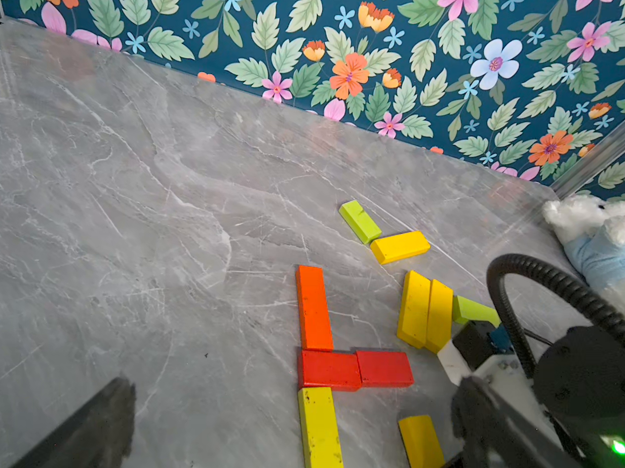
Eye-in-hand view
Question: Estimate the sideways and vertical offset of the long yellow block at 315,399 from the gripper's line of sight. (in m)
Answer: right by 0.013 / down by 0.190

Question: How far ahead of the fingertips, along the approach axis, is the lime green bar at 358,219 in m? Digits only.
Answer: 0.345

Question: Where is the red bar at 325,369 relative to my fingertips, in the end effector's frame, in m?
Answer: right by 0.023 / down by 0.184 / forward by 0.153

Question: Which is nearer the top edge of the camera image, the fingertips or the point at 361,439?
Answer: the fingertips

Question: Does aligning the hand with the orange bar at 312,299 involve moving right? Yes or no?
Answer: yes

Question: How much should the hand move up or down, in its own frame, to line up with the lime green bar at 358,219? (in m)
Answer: down by 0.138

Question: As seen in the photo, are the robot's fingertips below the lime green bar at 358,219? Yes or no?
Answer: yes

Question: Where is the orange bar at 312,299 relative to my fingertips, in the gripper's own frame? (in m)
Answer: right by 0.012 / down by 0.157 / forward by 0.214

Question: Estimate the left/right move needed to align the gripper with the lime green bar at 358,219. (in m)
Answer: right by 0.080

